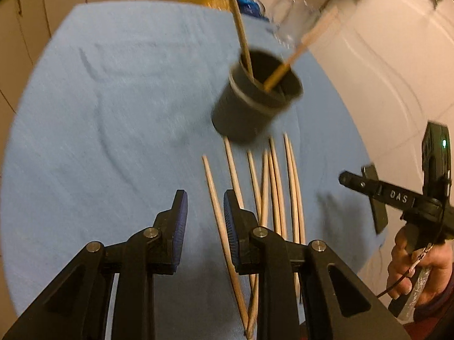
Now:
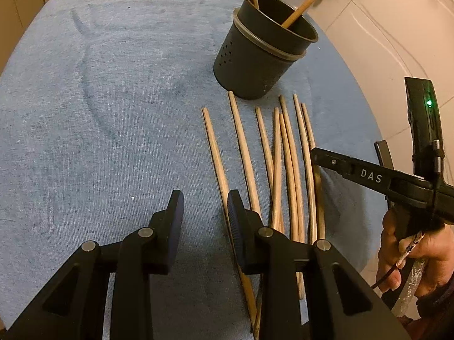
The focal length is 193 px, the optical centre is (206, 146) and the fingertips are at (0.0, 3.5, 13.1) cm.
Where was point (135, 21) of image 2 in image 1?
[141, 65]
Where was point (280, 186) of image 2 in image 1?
[267, 219]
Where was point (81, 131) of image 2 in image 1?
[101, 177]
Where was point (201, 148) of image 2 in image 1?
[202, 193]
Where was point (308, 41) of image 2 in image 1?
[292, 99]
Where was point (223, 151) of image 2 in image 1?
[219, 192]
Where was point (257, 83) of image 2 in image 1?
[248, 130]
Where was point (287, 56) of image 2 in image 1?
[273, 112]
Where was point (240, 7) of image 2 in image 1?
[234, 66]
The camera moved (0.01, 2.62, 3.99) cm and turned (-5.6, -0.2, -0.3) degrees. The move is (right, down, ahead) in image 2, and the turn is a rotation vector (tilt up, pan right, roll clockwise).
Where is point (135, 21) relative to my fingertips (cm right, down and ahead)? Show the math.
Match in image 1: (141, 65)
Lens distortion: too large to triangulate
Depth: about 21.4 cm
Right of the camera: about -9.9 cm
Down from the camera: about -17.5 cm
Offset = (right, down, depth) - fingertips = (-9.9, -17.5, 21.4) - (0.0, 3.5, 13.1) = (-9.9, -21.0, 8.3) cm
Between the fingers? no
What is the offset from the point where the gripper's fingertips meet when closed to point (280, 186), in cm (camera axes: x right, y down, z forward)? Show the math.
Match in image 1: (267, 219)
Lens distortion: small
Without the rotation = (267, 219) rotated by (5.6, 0.2, 0.3) degrees = (266, 199)
Disparity in x = 266 - 280 = -14 px
Pixels from centre = 266 - 206 = 60 px
Depth = (focal length * move right - pixels from centre * move ahead) / disparity = (193 * 0.01 - 60 * 3.99) / (-14) = (1.93 - 239.4) / (-14) = -237.47 / (-14) = 17.0 cm
Right of the camera: about 7.0 cm
Down from the camera: about 3.8 cm
Offset = (right, down, depth) - fingertips = (7.0, 3.8, 17.0) - (0.0, 3.5, 13.1) = (7.0, 0.3, 3.9) cm
Between the fingers? no
